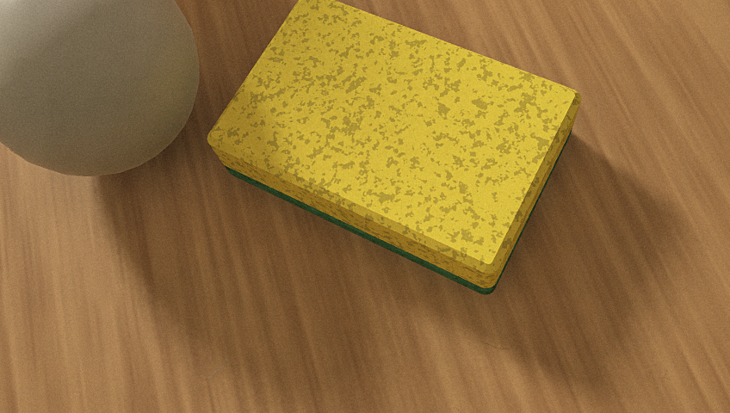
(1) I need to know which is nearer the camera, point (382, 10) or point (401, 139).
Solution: point (401, 139)
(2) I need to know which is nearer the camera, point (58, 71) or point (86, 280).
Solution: point (58, 71)
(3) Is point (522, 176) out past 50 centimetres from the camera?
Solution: nope
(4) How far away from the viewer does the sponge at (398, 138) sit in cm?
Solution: ~20 centimetres
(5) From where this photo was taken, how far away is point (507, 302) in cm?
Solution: ~20 centimetres
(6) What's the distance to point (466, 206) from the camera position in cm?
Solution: ~19 centimetres
